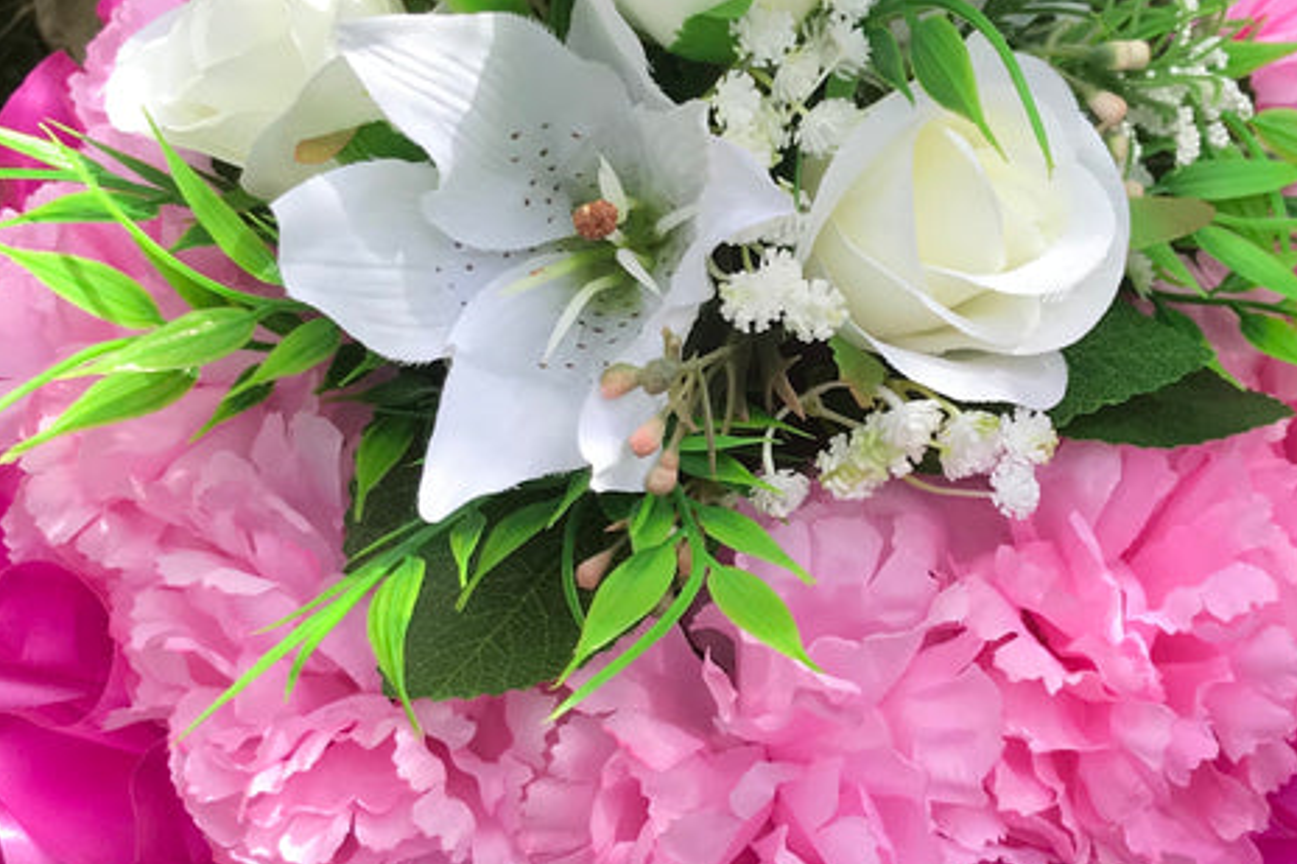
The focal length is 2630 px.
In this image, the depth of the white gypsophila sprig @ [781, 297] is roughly 45.1 centimetres.
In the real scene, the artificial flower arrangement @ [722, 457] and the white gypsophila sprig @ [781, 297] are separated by 4.2 centimetres, point to point.
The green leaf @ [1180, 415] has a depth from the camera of 50.4 centimetres.
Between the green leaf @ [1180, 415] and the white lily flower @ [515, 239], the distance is 13.5 centimetres.
